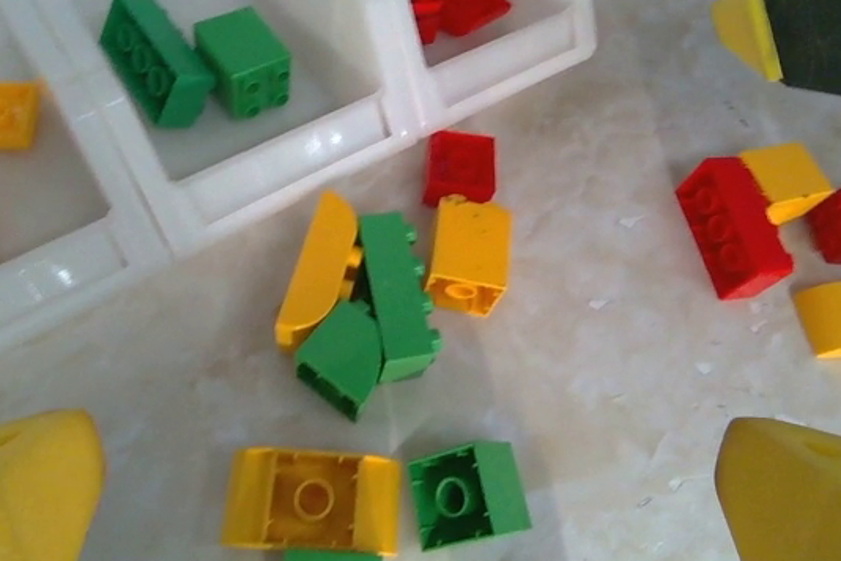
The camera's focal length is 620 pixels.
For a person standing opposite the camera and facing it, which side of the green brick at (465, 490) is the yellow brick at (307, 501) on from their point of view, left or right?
right
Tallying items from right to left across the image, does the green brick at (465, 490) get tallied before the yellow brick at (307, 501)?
yes
